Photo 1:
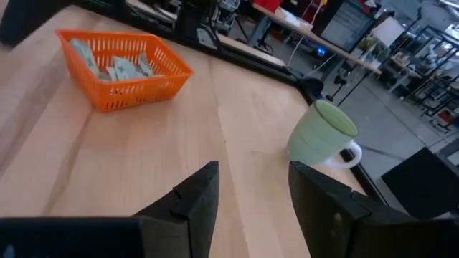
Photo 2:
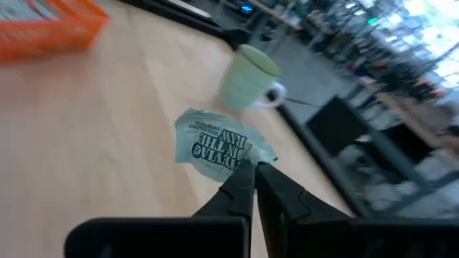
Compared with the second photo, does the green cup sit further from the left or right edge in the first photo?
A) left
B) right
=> A
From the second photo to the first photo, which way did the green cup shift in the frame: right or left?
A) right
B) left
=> A
